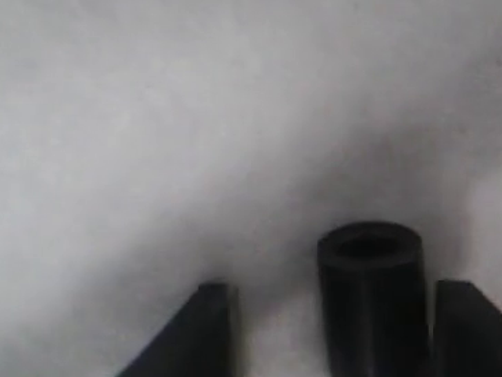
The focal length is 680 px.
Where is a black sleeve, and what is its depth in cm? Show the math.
Location: (373, 352)
Edge pixels: (326, 340), (428, 330)
Size in the image = sqrt((428 - 326)^2 + (340 - 330)^2) = 102 px
Actual size: about 1.7 cm
Distance from the camera = focal length * actual size / size in the image = 680 * 1.7 / 102 = 11.3 cm
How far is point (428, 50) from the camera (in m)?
0.12
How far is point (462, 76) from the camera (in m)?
0.12
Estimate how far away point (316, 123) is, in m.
0.12
